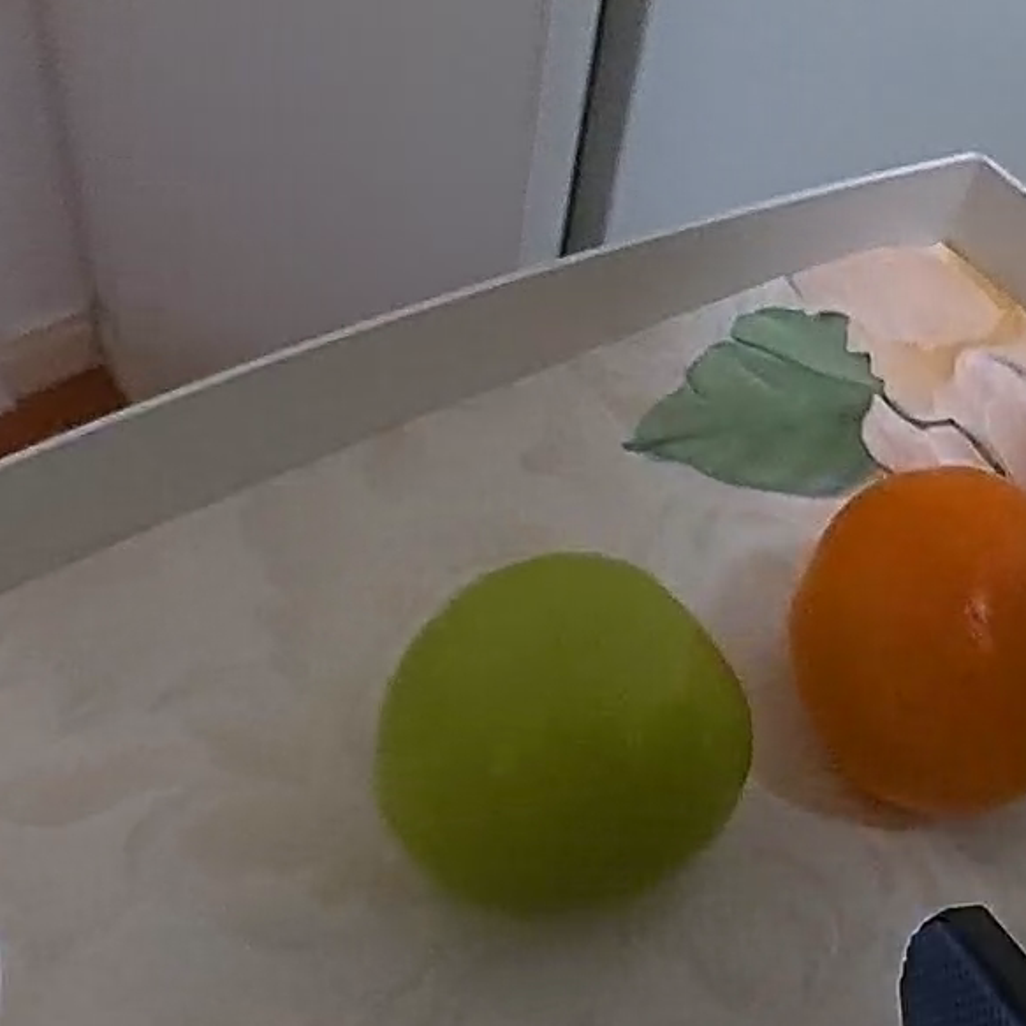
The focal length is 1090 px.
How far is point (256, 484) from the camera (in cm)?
20.8
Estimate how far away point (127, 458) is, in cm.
18.5
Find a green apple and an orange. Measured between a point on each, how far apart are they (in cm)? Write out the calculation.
Green apple: pixel (564, 729), depth ≈ 14.1 cm
Orange: pixel (951, 636), depth ≈ 15.4 cm
Gap in the image plane ≈ 6.3 cm
Depth gap = 15.4 − 14.1 = 1.3 cm
Total distance = √(gap in the image plane² + depth gap²) = √(6.3² + 1.3²) = 6.4 cm
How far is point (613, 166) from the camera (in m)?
0.304
